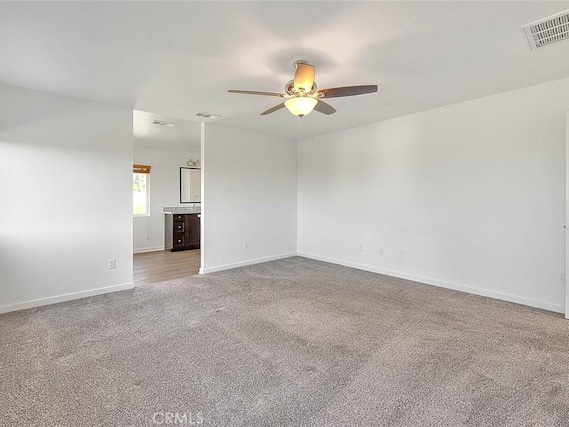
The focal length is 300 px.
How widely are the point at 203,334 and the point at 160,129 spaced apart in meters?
4.14

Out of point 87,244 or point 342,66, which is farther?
point 87,244

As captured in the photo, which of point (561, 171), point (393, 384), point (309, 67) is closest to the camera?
point (393, 384)

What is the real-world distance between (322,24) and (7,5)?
206cm

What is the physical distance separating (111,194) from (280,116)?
2.60 metres

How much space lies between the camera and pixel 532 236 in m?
3.37

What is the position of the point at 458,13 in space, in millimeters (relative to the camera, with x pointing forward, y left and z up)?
(2023, -1187, 1363)

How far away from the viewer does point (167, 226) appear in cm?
738

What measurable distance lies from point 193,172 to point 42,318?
531 cm

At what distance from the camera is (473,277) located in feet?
12.6

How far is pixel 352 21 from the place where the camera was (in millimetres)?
2090

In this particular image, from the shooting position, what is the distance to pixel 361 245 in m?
5.19

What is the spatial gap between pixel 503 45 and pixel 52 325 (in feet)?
15.6

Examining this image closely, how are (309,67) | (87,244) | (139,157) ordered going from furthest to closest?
(139,157), (87,244), (309,67)

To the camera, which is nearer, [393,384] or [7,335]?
[393,384]

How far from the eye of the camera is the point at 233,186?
17.4 ft

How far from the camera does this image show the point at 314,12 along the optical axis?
1993mm

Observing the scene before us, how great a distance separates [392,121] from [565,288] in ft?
9.81

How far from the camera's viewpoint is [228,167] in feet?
17.2

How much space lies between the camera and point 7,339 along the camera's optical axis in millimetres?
2606

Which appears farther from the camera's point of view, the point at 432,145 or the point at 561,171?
the point at 432,145

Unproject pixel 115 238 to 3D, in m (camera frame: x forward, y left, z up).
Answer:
(4.01, 2.25, -0.33)

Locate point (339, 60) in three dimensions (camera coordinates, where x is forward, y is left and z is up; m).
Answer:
(2.65, -0.49, 1.36)
